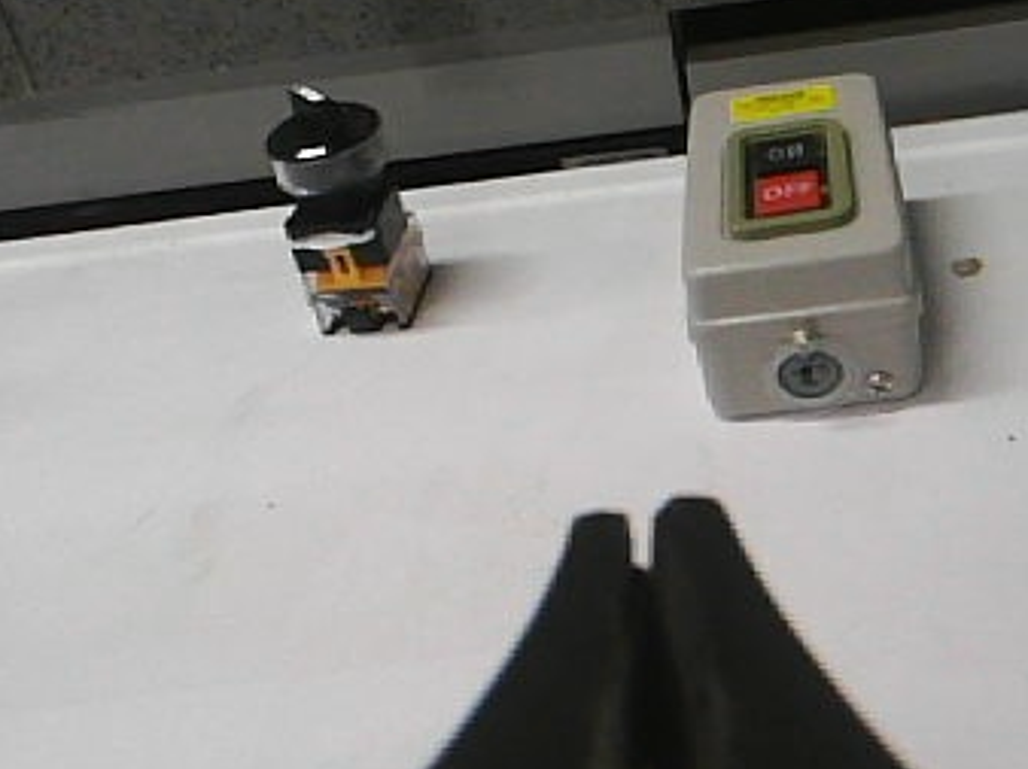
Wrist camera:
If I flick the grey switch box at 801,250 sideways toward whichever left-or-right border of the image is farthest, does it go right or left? Left
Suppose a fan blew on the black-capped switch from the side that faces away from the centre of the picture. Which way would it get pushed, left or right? Right
